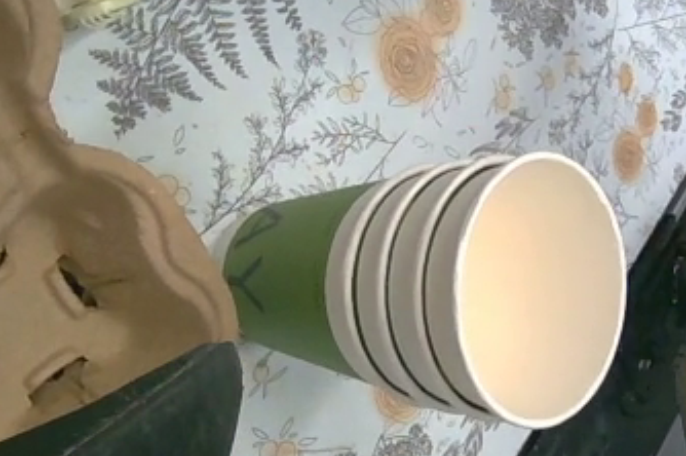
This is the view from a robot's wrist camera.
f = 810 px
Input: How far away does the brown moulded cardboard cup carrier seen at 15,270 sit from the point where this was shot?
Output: 26.3 cm
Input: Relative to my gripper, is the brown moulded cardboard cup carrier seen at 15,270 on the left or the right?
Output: Left
